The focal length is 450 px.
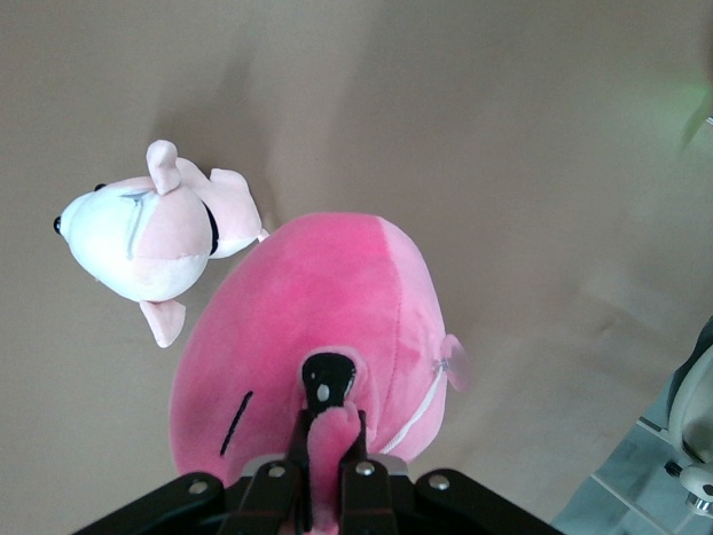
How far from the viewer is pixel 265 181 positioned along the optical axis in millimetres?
495

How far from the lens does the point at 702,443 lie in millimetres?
1105

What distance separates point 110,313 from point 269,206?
0.769 feet

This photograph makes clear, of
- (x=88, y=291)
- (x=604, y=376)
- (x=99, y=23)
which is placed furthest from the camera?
(x=604, y=376)

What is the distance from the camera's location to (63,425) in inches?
22.90

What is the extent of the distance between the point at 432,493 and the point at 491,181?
1.549 feet

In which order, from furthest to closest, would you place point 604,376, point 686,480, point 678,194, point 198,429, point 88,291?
point 686,480
point 604,376
point 678,194
point 88,291
point 198,429

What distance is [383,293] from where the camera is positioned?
0.625 ft

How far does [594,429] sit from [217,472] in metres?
0.72

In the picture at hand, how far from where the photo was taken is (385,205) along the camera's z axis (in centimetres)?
52.3

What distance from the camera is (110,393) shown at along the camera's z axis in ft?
1.88

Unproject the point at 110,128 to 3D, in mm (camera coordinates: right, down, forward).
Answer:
(-253, -143, 456)

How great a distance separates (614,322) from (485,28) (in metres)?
0.44

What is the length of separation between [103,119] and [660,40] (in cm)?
60.5

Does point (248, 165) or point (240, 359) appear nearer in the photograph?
point (240, 359)

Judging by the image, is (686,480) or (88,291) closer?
(88,291)

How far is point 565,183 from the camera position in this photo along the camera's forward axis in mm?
540

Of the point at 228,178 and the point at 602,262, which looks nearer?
the point at 228,178

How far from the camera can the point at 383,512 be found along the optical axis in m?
0.09

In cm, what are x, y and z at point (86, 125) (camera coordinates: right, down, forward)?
(-27.5, -14.5, 45.2)

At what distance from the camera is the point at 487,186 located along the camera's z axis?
1.734 ft

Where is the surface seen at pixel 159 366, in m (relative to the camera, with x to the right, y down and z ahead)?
(-0.251, 0.126, 0.565)
